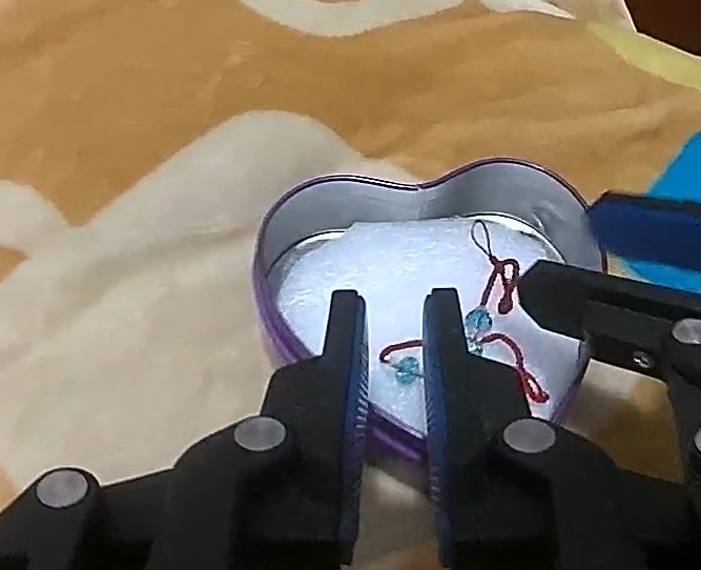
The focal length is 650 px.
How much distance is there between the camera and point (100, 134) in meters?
0.205

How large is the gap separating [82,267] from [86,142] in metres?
0.043

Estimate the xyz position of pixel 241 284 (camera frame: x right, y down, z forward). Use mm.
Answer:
(-34, 0, 204)

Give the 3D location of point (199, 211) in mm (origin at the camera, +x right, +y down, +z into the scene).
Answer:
(-50, -23, 208)

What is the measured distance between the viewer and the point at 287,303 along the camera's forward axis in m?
0.177

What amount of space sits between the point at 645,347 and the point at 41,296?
0.171 meters

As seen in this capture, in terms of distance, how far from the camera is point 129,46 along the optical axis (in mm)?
218

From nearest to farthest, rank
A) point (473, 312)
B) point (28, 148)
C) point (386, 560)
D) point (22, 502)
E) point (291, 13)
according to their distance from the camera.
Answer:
point (22, 502) < point (386, 560) < point (473, 312) < point (28, 148) < point (291, 13)

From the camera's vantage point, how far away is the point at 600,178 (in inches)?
9.01

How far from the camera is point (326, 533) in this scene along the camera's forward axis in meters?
0.074

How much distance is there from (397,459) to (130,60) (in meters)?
0.164

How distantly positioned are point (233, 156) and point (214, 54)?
0.143 feet

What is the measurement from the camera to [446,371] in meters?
0.102

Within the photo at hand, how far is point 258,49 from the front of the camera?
0.230m

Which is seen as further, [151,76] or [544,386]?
[151,76]

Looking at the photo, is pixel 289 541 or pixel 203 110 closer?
pixel 289 541

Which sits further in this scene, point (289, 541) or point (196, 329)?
point (196, 329)

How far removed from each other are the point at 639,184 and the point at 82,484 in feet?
0.725

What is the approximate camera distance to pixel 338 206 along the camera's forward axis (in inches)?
7.46

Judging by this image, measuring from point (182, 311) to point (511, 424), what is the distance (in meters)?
0.132

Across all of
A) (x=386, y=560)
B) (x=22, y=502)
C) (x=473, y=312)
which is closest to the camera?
(x=22, y=502)

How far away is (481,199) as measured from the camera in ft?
0.639

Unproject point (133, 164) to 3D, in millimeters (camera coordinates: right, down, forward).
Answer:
(-73, -38, 206)
